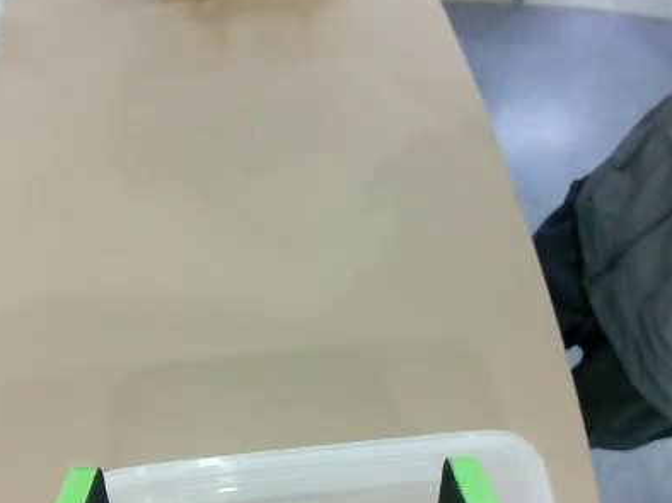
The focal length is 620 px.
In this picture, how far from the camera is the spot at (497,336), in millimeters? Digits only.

562

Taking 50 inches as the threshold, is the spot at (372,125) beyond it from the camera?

no

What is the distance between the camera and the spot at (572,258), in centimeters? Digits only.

79.2

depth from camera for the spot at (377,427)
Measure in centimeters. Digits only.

51.1

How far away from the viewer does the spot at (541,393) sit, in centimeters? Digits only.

53.9

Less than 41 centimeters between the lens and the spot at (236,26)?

no

